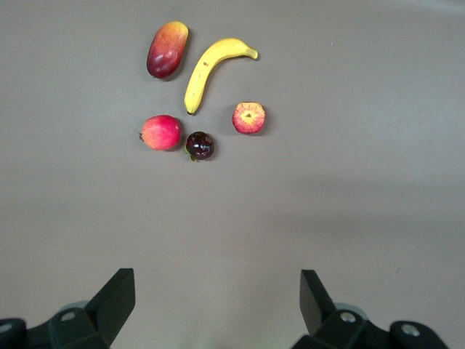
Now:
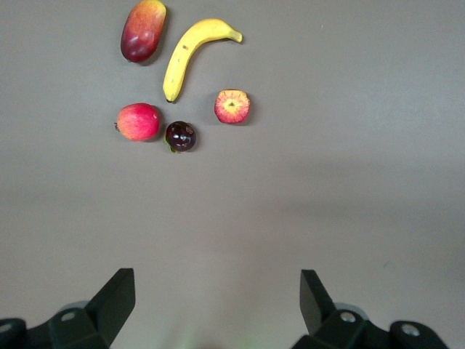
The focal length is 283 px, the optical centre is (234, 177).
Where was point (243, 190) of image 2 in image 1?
[259, 197]
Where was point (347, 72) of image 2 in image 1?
[356, 85]
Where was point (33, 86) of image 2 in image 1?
[65, 101]
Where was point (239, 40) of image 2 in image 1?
[255, 57]
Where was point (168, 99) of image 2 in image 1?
[189, 111]
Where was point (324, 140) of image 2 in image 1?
[335, 149]
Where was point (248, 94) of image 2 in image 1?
[264, 106]
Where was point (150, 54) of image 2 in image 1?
[173, 70]
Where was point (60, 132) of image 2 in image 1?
[88, 142]
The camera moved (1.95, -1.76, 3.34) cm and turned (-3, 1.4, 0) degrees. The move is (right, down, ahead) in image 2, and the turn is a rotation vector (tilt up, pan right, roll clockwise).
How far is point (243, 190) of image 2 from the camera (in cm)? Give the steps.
Same point in image 1: (259, 197)
Lens distortion: small
Corrected for the turn = (259, 197) rotated by (3, -1.4, 0) degrees = (252, 182)
Shift in x = 252 - 243 = 9 px, too small to triangulate
Depth ~ 61.4 cm
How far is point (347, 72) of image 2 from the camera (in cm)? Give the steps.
Same point in image 1: (356, 85)
Lens distortion: small
Corrected for the turn = (356, 85) rotated by (3, -1.4, 0) degrees = (350, 69)
Shift in x = 350 - 347 = 3 px, too small to triangulate
Depth ~ 56.4 cm
